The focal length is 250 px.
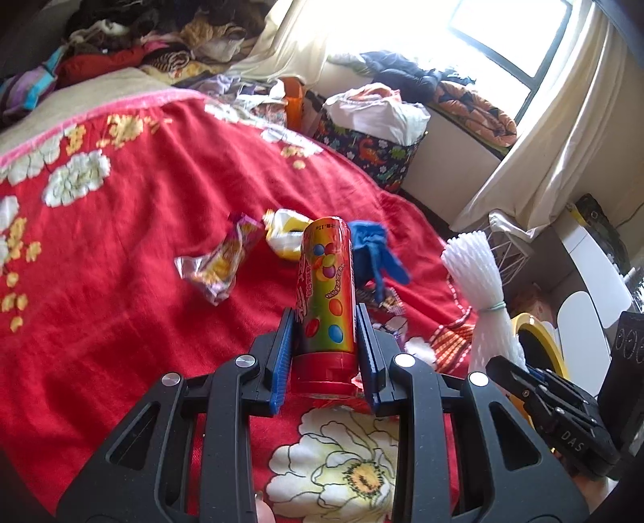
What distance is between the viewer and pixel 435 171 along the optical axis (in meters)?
1.307

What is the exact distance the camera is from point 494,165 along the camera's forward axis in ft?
3.549

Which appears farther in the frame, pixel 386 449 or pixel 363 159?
pixel 363 159

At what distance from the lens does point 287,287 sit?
0.197 metres

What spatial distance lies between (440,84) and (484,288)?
146.7 centimetres

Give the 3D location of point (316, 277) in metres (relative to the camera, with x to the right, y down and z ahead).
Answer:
(-0.002, 0.010, 0.114)

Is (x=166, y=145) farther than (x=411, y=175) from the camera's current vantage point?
No

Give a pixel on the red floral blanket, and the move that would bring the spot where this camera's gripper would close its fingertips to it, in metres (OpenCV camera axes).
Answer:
(120,250), offset (-0.160, -0.040, 0.020)

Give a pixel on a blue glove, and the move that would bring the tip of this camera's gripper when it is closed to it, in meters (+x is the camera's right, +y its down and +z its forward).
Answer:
(372, 257), offset (0.041, -0.034, 0.065)

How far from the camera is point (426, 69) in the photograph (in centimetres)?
105.7

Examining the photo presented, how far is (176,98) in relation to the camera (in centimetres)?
38.7

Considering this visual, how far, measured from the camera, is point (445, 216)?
140.6 cm

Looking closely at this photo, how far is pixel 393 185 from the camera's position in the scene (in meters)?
1.178

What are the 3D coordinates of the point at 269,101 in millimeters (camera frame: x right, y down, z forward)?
(-267, -789, 1070)

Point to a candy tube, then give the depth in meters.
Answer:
[326, 305], 0.105 meters

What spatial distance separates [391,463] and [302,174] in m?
0.325

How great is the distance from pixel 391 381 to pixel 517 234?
1.255 metres

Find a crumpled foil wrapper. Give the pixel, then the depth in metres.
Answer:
(217, 265), 0.161 metres

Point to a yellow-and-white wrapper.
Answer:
[283,237]

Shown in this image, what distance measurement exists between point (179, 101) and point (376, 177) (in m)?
0.921

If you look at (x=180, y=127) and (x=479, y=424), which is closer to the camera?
(x=479, y=424)

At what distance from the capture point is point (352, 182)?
13.30 inches
